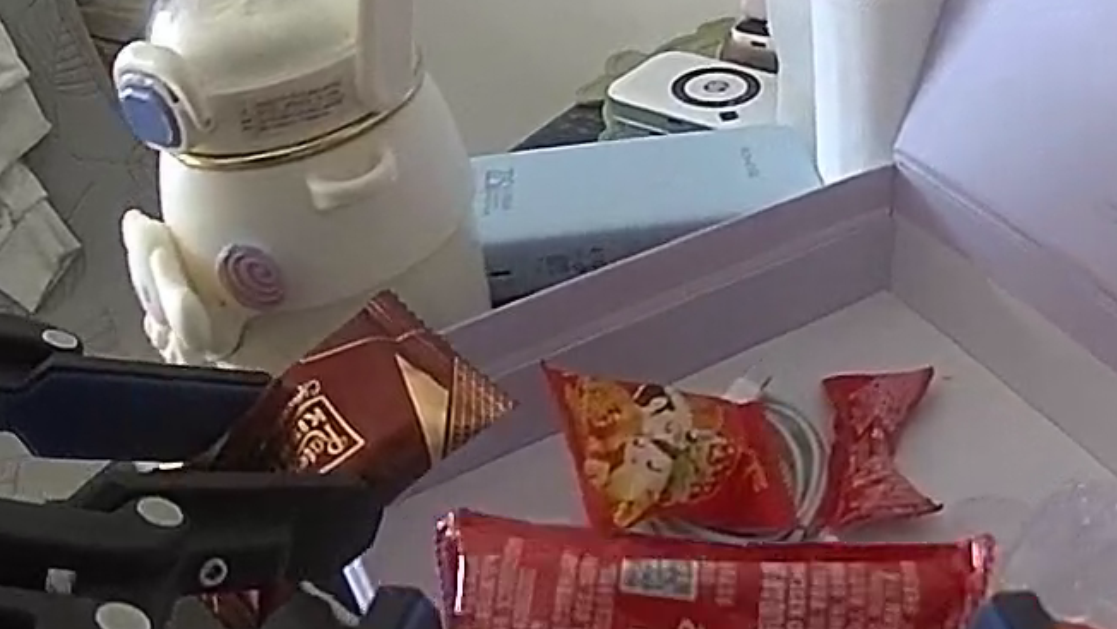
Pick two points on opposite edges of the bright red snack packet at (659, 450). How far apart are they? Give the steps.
Actual size ~ 6.1 cm
Endpoints: (569, 448), (785, 454)
Size in pixels = sqrt((785 - 569)**2 + (454 - 448)**2) = 216 px
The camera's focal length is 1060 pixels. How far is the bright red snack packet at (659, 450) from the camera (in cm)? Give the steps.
Depth = focal length * actual size / size in pixels = 1060 * 6.1 / 216 = 29.9 cm
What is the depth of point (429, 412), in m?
0.183
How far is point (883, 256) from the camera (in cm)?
38.0
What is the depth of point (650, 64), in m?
0.516
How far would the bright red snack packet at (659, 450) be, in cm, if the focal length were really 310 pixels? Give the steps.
Depth = focal length * actual size / size in pixels = 310 * 6.1 / 216 = 8.8 cm
